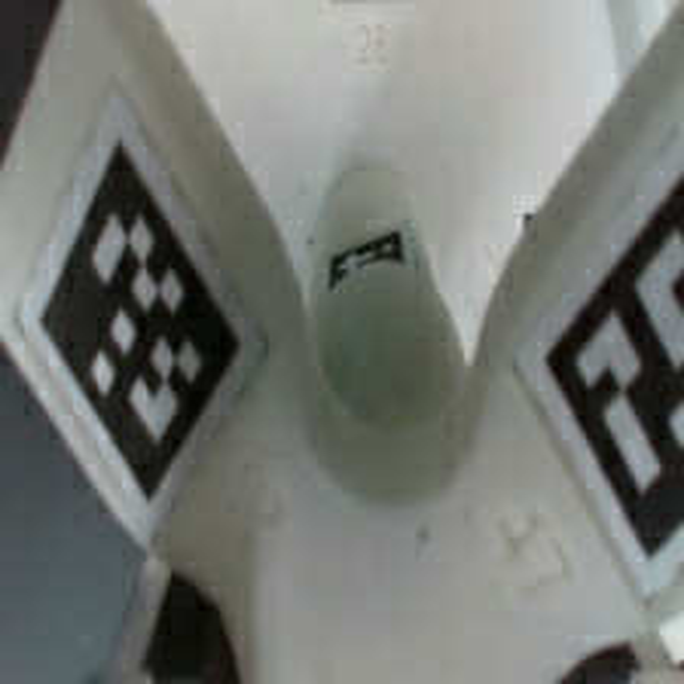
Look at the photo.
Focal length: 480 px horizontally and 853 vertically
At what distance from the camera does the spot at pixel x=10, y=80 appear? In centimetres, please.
Around 16.1 cm.
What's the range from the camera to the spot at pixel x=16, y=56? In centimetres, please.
I'd estimate 15.9 cm.
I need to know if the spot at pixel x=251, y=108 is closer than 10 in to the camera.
Yes
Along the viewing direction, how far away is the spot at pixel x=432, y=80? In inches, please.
It's about 6.4 in away.
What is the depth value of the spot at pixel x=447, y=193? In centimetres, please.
Estimated at 16.1 cm.
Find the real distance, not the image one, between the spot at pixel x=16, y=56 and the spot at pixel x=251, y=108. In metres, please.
Close to 0.077 m.
